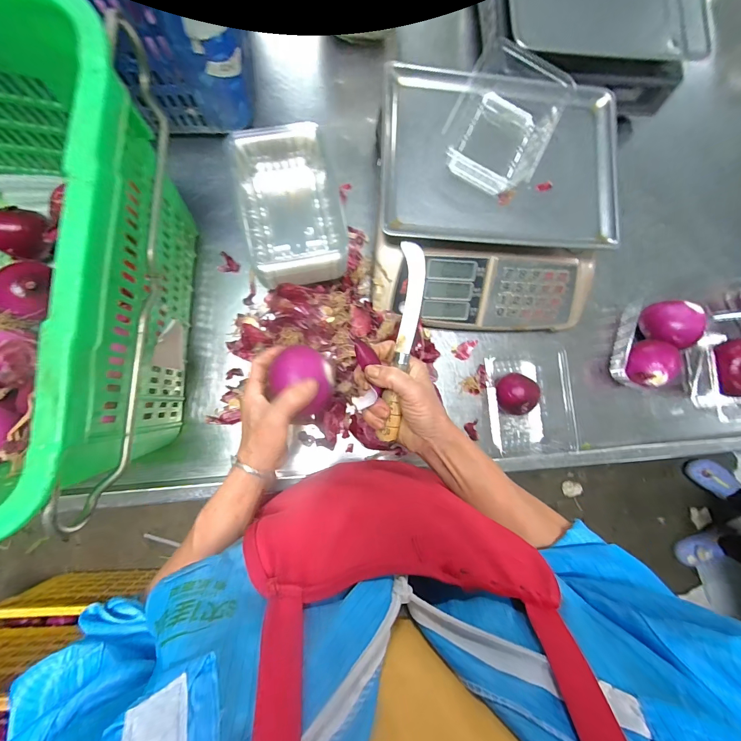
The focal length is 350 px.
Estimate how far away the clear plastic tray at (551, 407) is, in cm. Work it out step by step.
Opposite edges: (522, 354), (531, 453)
Physical span ≈ 15.9 cm
Span in the image = √((531 - 522)² + (453 - 354)²) = 99 px
Distance = focal length × physical span / span in the image = 350 × 15.9 / 99 = 56.2 cm
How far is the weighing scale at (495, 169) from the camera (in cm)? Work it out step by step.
Opposite edges: (504, 41), (504, 332)
Physical span ≈ 41.7 cm
Span in the image = 332 - 41 = 291 px
Distance = focal length × physical span / span in the image = 350 × 41.7 / 291 = 50.2 cm
